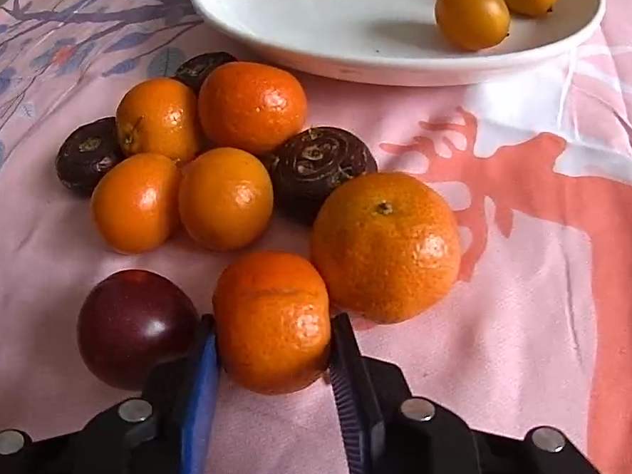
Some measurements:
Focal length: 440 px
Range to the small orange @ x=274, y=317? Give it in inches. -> Maybe 4.3 in.
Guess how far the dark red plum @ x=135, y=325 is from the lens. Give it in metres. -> Close to 0.118 m.
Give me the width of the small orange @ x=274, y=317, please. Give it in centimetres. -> The small orange @ x=274, y=317: about 3.0 cm.
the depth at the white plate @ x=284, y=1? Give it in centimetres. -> It's roughly 25.5 cm from the lens.
